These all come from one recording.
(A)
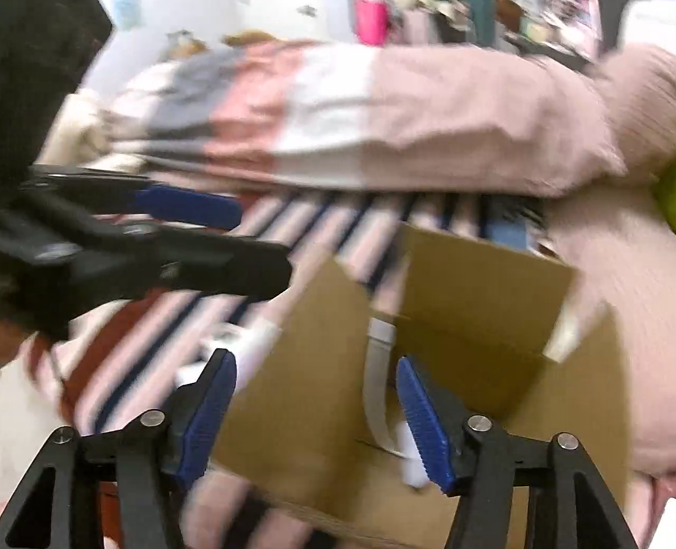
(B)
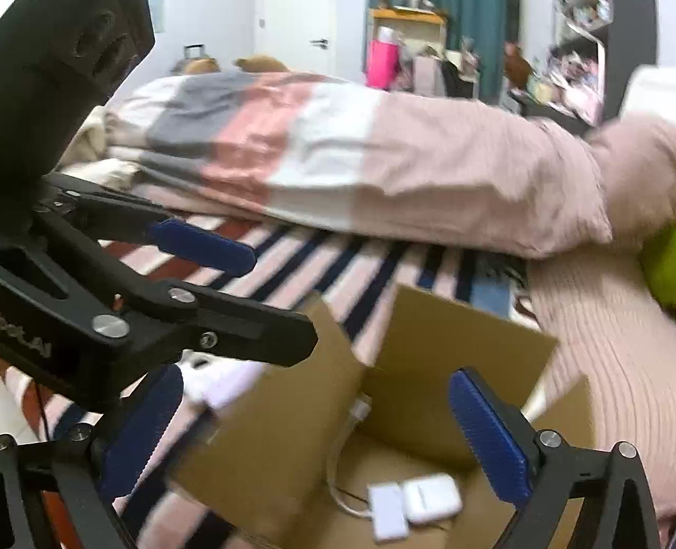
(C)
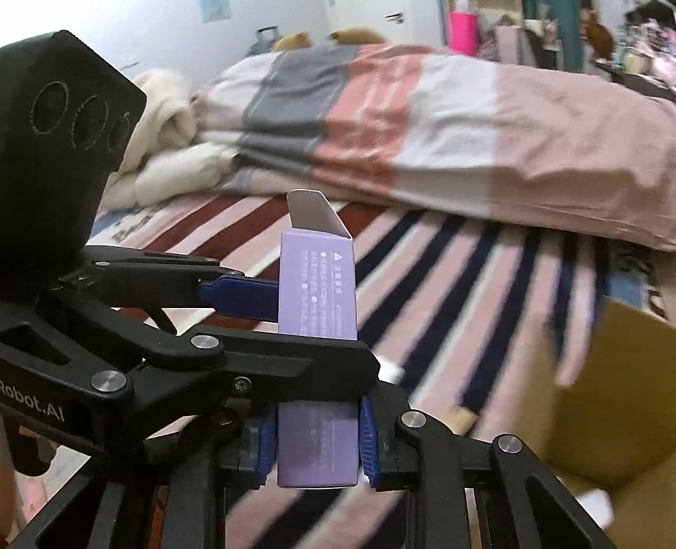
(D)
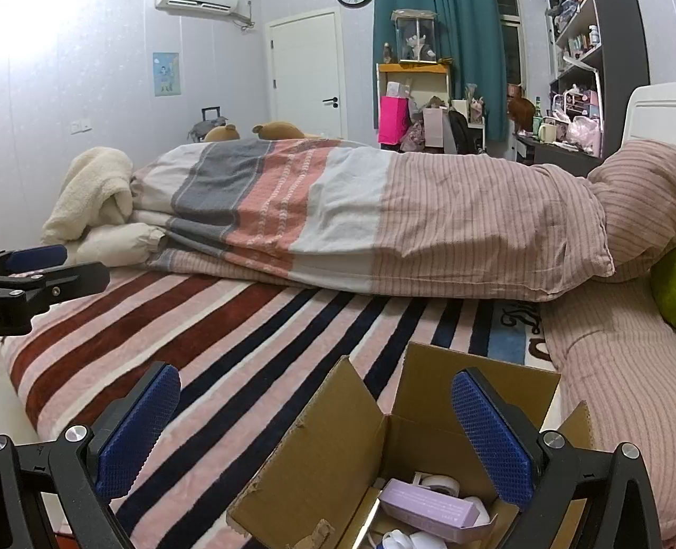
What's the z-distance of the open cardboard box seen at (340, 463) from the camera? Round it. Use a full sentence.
The camera is separated from the open cardboard box seen at (340, 463) by 20 centimeters.
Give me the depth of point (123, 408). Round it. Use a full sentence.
By my estimate, point (123, 408) is 7 centimeters from the camera.
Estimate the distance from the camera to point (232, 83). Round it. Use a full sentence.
Point (232, 83) is at a depth of 274 centimeters.
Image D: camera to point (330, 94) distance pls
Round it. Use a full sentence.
The z-distance from the camera to point (330, 94) is 295 centimeters.
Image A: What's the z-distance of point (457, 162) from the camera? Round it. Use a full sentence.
The z-distance from the camera to point (457, 162) is 46 centimeters.
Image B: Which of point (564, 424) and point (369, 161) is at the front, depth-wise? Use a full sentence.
Between point (564, 424) and point (369, 161), the one closer to the camera is point (564, 424).
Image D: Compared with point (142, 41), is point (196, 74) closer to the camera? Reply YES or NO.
NO.
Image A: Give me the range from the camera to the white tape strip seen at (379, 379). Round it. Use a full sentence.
Measured from the camera, the white tape strip seen at (379, 379) is 26 centimeters away.
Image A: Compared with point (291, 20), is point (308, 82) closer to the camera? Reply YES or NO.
YES.
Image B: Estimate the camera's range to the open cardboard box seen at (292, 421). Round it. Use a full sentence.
The open cardboard box seen at (292, 421) sits 18 centimeters from the camera.
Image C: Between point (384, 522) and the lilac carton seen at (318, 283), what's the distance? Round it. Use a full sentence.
The direct distance between point (384, 522) and the lilac carton seen at (318, 283) works out to 23 centimeters.
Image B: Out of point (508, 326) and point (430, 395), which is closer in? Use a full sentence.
Of point (508, 326) and point (430, 395), the lower depth value goes to point (508, 326).
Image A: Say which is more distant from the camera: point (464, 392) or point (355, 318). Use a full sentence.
From the camera's viewpoint, the farther of point (464, 392) and point (355, 318) is point (464, 392).
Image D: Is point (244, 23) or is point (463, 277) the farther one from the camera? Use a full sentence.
Seen from the camera, of point (244, 23) and point (463, 277) the further one is point (244, 23).
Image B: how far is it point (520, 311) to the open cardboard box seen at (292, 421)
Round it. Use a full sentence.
The real-world distance between point (520, 311) and the open cardboard box seen at (292, 421) is approximately 42 centimeters.
